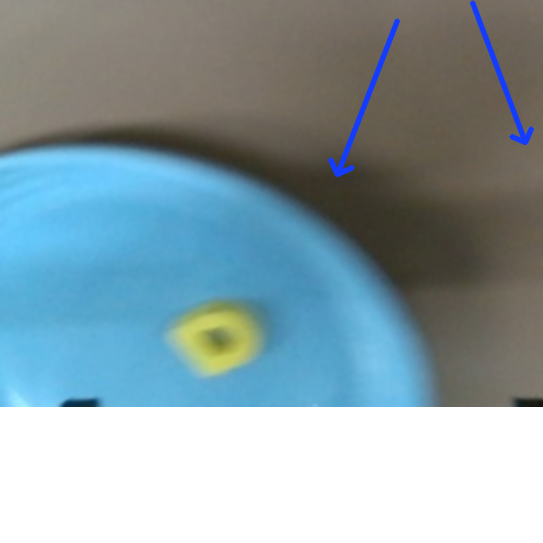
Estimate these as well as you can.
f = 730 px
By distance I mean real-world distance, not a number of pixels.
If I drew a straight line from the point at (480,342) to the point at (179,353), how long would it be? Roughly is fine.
10 cm
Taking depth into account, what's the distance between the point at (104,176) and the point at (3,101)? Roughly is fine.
4 cm
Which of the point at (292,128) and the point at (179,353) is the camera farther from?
the point at (179,353)
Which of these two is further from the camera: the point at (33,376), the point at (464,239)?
the point at (33,376)
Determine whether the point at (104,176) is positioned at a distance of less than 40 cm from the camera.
yes
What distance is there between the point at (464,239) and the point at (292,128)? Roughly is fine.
7 cm
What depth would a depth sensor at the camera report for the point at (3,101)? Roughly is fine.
23 cm
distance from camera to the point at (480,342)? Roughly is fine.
25 cm
